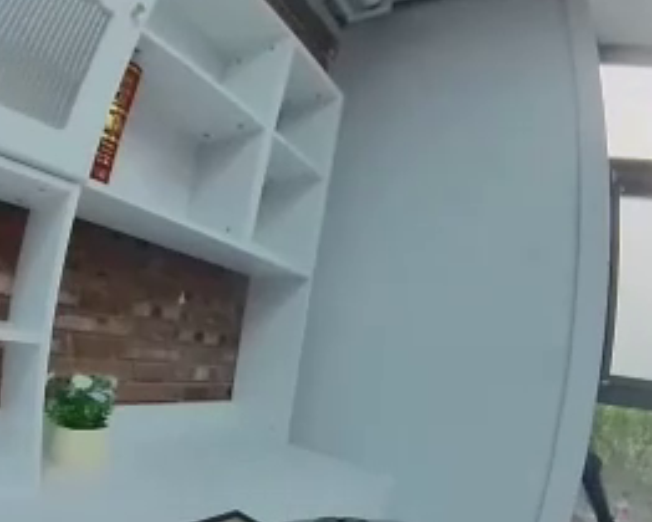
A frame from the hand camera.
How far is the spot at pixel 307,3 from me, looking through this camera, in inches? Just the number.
62
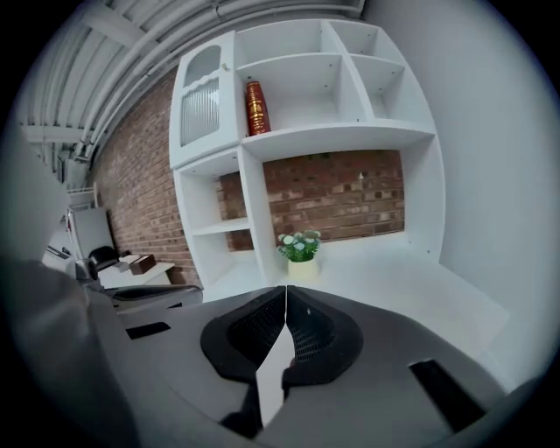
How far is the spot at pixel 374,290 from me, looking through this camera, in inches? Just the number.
14
